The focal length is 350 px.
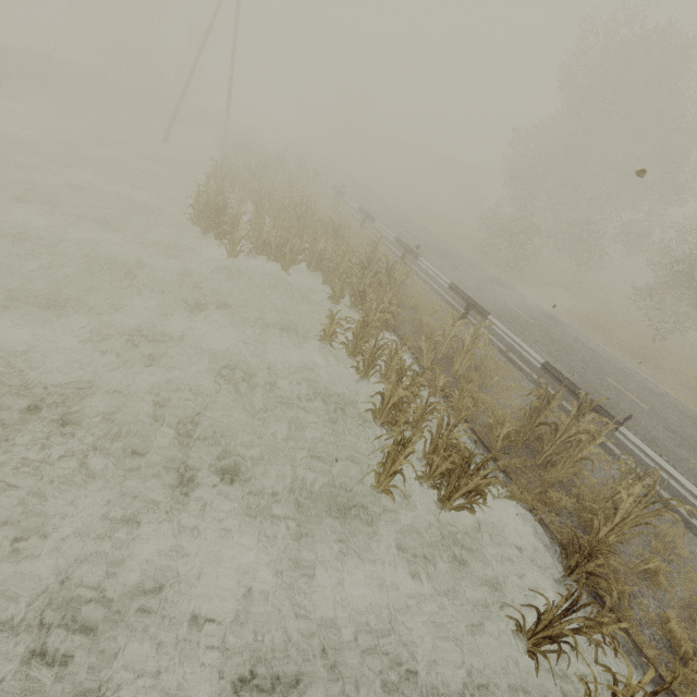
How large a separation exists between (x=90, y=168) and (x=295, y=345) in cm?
1407

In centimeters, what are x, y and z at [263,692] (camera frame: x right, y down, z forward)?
(-93, 373, 379)

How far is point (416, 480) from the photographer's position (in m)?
6.91

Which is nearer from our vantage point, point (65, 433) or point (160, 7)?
point (65, 433)

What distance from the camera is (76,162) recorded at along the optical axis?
50.5ft

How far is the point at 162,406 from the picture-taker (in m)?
6.45

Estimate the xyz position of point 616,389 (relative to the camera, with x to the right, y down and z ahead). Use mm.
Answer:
(9039, 1375, 11734)

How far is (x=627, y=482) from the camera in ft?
21.2

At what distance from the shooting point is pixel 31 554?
4.12 meters

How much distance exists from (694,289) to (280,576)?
747 inches

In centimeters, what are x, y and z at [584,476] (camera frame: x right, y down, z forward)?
(521, 283, 770)

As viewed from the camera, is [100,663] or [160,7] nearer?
[100,663]

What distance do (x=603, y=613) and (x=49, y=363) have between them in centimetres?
960

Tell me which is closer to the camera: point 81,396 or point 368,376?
point 81,396

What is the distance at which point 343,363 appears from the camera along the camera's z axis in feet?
31.0

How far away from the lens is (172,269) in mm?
10578

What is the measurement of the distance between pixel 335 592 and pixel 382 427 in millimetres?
3572

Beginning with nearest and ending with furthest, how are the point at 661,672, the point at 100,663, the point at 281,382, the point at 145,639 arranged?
the point at 100,663 < the point at 145,639 < the point at 661,672 < the point at 281,382

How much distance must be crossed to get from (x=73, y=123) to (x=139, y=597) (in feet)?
88.3

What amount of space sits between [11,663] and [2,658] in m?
0.10

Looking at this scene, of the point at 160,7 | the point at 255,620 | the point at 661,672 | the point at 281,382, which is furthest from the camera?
the point at 160,7
